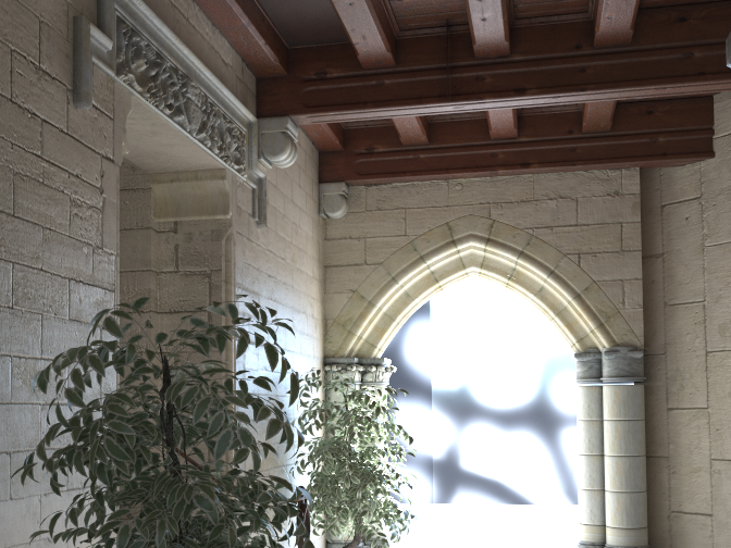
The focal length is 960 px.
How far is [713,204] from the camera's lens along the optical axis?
6260mm

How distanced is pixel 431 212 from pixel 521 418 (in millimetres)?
2405

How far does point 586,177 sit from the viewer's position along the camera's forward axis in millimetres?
6548

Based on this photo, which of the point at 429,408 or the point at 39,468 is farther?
the point at 429,408

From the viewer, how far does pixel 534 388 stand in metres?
8.23

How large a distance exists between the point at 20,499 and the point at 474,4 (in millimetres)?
2952

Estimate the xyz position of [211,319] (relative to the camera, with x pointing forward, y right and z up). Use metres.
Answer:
(4.73, -0.76, -0.22)

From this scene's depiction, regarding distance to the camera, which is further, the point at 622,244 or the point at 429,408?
the point at 429,408

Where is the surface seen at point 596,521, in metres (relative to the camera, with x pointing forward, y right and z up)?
(6.34, 1.54, -1.64)

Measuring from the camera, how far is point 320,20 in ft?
16.3

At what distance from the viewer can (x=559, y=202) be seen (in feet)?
21.5

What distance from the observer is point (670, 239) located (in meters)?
6.50

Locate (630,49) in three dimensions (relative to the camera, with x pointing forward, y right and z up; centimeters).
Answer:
(498, 131, 110)

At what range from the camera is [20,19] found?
2889 millimetres

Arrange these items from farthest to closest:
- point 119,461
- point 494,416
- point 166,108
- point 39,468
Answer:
point 494,416, point 166,108, point 39,468, point 119,461

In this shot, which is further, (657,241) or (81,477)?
(657,241)

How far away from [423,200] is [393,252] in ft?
1.35

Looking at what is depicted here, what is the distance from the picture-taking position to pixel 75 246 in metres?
3.14

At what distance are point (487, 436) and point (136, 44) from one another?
5.42 metres

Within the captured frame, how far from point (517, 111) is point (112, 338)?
148 inches

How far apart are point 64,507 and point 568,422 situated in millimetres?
5859

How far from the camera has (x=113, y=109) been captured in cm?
350

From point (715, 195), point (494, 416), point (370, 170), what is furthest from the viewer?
point (494, 416)
